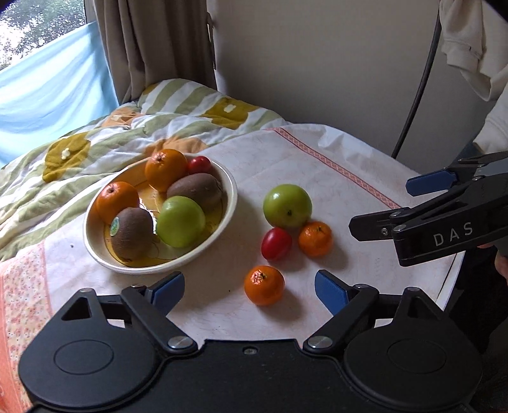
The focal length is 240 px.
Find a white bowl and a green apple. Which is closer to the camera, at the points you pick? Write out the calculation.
White bowl: pixel (133, 174), depth ≈ 31.8 cm
Green apple: pixel (286, 205), depth ≈ 24.7 cm
Comparison: 24.7 < 31.8
Closer to the camera: green apple
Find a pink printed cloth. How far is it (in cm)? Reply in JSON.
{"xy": [348, 178], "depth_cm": 34.2}
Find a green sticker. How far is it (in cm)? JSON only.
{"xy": [115, 225], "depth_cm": 22.6}
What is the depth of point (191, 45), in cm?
107.9
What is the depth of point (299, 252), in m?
0.256
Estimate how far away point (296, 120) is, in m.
1.023
